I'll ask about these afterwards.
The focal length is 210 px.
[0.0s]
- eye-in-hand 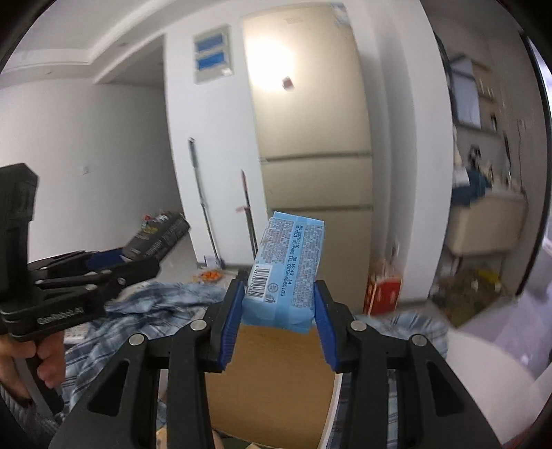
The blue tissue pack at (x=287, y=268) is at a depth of 126 mm.
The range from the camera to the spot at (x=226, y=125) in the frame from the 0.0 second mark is 1436 mm.
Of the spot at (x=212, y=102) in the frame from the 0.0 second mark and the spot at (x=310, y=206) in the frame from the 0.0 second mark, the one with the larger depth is the spot at (x=212, y=102) in the frame from the 0.0 second mark.
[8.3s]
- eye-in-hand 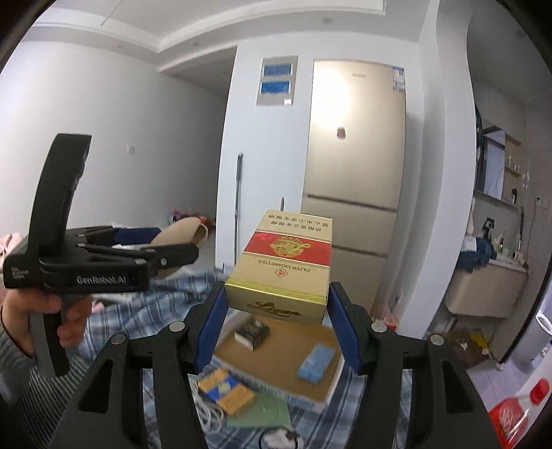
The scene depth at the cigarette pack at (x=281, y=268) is 119 mm.
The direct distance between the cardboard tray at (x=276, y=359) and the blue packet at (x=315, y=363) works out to 79 mm.
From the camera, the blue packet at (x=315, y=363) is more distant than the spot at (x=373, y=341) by 255 mm.
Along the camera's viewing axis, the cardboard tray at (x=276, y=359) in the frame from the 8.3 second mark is 357 mm out.
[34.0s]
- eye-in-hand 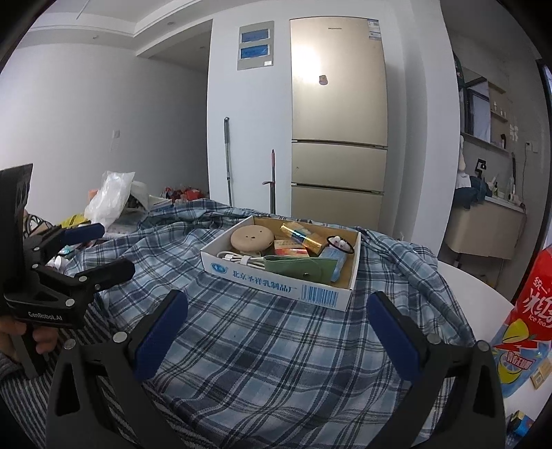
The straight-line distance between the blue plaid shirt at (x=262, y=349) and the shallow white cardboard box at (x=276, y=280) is 102 mm.
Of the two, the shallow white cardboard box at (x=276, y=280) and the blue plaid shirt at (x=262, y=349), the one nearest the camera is the blue plaid shirt.
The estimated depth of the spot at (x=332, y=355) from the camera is 200 mm.
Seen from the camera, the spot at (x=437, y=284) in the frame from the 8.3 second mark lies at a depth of 1007 mm.
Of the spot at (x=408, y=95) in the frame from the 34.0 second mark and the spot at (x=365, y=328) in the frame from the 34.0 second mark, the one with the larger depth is the spot at (x=408, y=95) in the frame from the 34.0 second mark.
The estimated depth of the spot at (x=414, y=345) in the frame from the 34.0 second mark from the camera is 60 mm.
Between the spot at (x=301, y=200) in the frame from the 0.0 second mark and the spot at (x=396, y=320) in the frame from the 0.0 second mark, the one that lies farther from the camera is the spot at (x=301, y=200) in the frame from the 0.0 second mark.
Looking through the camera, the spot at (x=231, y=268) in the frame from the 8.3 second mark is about 2113 mm away.
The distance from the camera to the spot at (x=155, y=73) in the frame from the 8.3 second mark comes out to 1911 mm.
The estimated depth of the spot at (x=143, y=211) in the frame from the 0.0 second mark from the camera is 2687 mm.
